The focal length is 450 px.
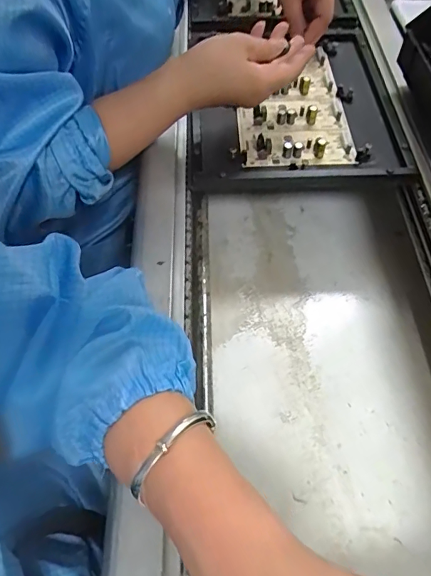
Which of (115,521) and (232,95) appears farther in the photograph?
(232,95)

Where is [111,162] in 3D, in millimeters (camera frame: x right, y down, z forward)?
(-103, -125, 445)

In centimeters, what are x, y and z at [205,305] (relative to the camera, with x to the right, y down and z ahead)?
(-1.1, 1.8, 46.7)

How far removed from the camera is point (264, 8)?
2.173 feet

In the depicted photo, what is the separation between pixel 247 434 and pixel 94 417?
200 millimetres

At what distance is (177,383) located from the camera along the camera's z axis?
0.282 m

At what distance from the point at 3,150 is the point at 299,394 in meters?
0.359

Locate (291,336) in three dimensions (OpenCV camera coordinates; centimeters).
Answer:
(8.3, 5.3, 48.6)

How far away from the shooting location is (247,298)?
1.682 feet

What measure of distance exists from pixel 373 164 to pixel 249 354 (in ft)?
0.809

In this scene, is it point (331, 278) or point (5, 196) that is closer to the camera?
point (5, 196)

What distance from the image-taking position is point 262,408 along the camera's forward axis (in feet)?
1.447

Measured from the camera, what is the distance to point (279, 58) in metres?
0.465

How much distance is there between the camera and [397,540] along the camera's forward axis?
37.7 cm

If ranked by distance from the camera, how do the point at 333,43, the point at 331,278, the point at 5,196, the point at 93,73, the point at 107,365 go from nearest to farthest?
the point at 107,365, the point at 5,196, the point at 93,73, the point at 331,278, the point at 333,43

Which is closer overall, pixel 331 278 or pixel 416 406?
pixel 416 406

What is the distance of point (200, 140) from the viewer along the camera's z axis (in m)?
0.500

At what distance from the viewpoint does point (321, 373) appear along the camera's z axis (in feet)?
1.517

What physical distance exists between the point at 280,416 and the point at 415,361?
16.2 cm

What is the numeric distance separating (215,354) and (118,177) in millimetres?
291

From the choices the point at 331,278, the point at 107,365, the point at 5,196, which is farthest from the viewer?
the point at 331,278

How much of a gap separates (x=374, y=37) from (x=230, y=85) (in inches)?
12.30

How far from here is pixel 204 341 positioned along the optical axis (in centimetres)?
44.5
